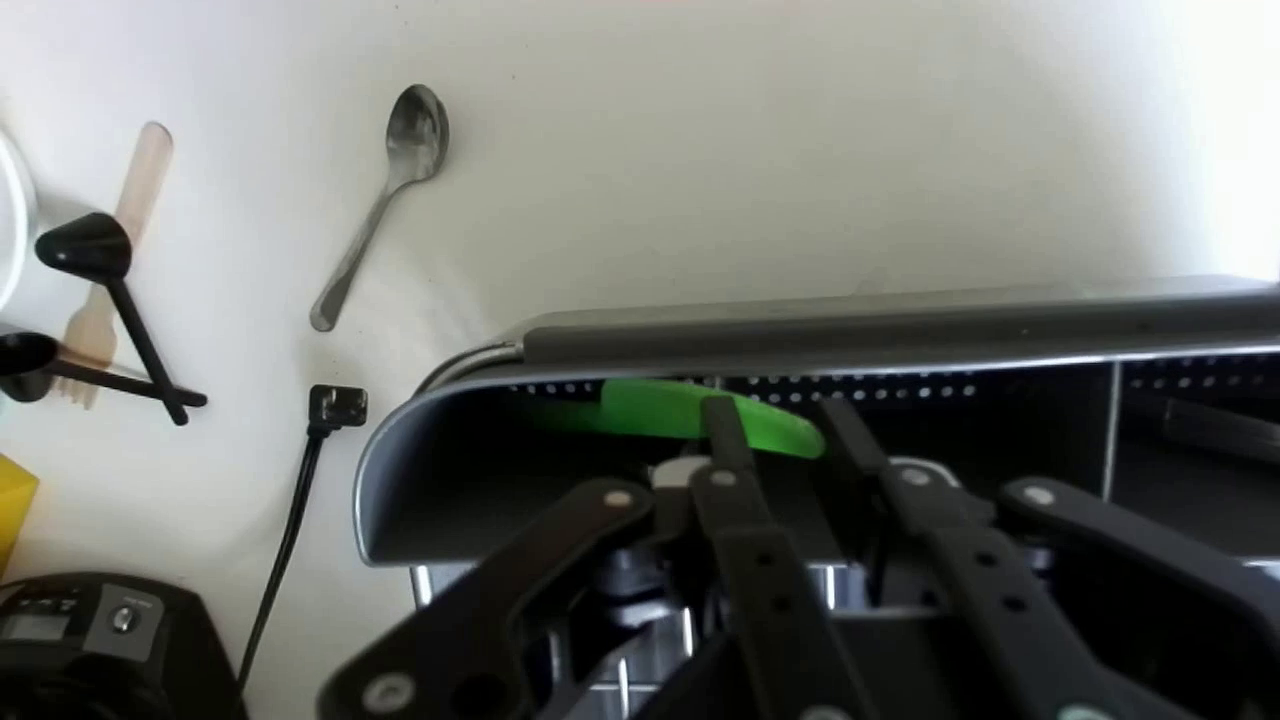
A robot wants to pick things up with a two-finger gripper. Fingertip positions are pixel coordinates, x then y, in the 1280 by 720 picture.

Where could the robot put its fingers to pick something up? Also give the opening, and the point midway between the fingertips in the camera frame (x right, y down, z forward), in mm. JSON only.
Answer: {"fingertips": [[332, 345], [371, 448]], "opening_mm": 55, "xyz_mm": [-146, 16, 365]}

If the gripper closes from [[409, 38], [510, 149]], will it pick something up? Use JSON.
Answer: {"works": false, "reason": "slips"}

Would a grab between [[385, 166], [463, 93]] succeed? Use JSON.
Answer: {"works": false, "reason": "slips"}

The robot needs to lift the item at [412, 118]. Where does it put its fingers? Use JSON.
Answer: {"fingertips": [[376, 102], [470, 159]]}

